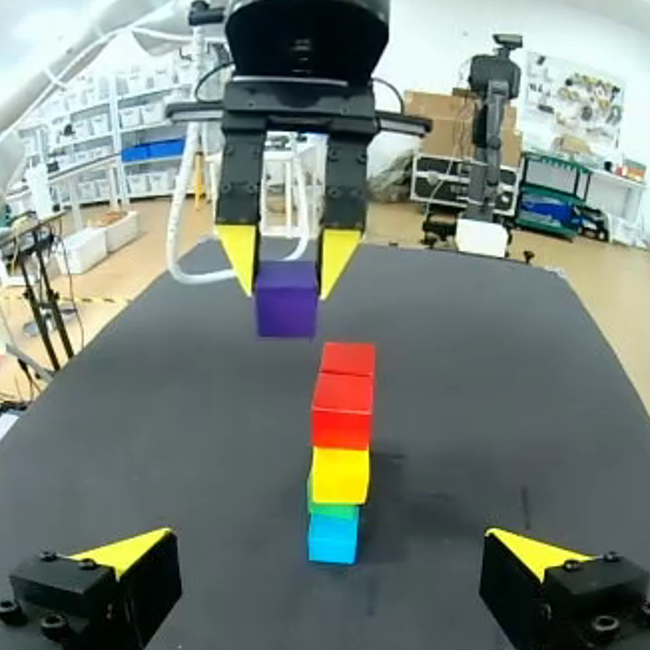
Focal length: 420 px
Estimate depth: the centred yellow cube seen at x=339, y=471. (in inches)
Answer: 8.9
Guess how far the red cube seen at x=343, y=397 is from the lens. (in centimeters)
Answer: 22.1
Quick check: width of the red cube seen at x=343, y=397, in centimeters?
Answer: 3.0
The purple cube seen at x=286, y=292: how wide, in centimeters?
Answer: 3.0
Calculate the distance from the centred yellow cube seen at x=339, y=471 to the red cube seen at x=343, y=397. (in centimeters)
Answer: 4.1
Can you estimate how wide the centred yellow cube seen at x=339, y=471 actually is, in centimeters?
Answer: 3.0
